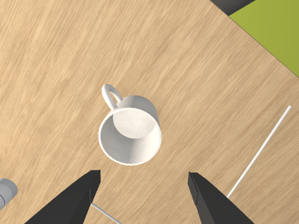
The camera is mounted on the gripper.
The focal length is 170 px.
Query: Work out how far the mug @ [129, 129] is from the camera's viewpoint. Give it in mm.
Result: 322 millimetres
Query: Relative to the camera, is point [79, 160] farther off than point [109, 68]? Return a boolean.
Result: true
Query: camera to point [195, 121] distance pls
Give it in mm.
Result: 323 millimetres
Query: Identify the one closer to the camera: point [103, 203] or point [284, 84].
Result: point [284, 84]
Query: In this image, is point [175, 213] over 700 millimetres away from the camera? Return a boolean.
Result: false
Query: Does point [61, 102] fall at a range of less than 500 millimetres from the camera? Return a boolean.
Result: true
